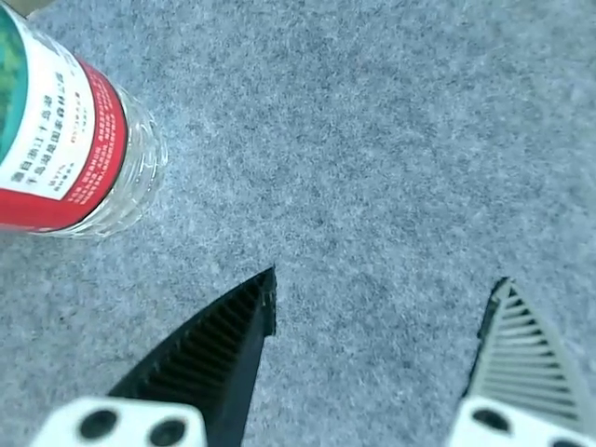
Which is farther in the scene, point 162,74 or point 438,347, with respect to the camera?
point 162,74

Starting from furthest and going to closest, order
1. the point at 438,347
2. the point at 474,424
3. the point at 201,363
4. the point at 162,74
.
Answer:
the point at 162,74, the point at 438,347, the point at 201,363, the point at 474,424

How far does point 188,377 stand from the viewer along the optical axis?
3.44 inches

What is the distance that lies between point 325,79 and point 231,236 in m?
0.073

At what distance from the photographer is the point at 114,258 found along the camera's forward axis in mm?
173

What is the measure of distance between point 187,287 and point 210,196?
3.7 cm

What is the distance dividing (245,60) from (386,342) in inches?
4.91

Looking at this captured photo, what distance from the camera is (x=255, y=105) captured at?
171mm

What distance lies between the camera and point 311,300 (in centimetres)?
16.0

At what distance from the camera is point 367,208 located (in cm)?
16.0

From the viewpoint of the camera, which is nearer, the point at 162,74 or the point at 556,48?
the point at 556,48

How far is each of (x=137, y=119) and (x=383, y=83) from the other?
9.4cm

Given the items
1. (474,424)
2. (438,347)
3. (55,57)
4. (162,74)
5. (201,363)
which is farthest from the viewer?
(162,74)

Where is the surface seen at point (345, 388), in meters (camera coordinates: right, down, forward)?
(0.018, 0.060, 0.155)

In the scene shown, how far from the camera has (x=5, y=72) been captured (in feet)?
0.323

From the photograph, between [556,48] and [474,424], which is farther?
[556,48]

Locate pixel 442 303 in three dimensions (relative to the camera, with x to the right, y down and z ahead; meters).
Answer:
(0.053, 0.028, 0.153)

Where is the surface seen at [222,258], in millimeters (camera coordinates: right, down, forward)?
(-30, 13, 167)

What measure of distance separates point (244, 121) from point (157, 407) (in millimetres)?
121

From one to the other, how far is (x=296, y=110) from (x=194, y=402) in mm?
120

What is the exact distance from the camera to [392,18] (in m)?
0.166

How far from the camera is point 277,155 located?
167 millimetres

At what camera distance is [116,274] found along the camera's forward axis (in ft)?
0.565
